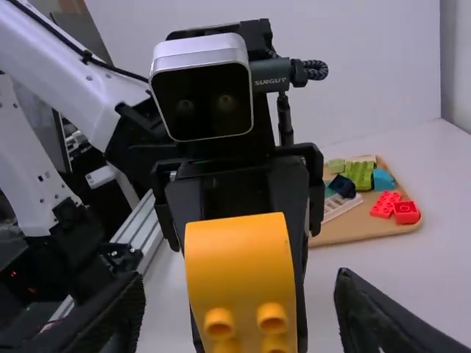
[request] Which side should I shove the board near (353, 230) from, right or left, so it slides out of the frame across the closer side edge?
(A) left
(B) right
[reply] A
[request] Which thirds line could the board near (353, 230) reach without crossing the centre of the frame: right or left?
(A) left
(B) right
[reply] B
